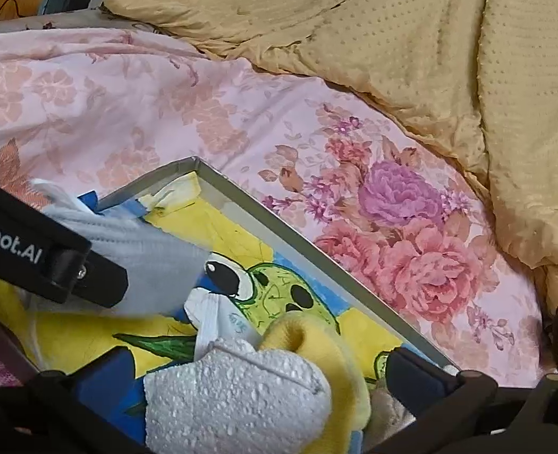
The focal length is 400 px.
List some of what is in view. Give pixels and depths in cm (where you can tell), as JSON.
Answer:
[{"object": "white nubbly sock", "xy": [234, 408], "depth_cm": 16.0}, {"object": "yellow sock", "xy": [308, 338], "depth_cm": 17.3}, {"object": "tray", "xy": [292, 233], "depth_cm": 36.8}, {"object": "grey sock", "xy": [154, 258]}]

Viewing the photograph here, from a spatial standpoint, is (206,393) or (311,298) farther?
(311,298)

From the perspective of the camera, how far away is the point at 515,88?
644 mm

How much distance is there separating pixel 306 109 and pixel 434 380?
491 mm

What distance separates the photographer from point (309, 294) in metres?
0.359

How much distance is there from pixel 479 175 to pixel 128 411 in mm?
596

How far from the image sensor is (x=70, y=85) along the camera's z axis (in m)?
0.243

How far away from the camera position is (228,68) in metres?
0.523

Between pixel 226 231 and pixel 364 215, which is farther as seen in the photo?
pixel 364 215

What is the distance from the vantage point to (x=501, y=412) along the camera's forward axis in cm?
7.6

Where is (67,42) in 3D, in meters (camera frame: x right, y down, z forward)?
(-0.207, -0.188, 0.321)

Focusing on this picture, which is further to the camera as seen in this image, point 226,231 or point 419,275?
point 419,275

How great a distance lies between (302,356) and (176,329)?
0.113 metres

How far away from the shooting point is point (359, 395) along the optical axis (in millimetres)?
167

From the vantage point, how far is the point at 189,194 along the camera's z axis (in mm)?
354

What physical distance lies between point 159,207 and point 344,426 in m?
0.228

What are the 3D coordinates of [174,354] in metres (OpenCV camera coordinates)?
(-0.066, 0.080, 0.234)

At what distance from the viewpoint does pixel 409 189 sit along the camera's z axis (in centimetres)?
53.6
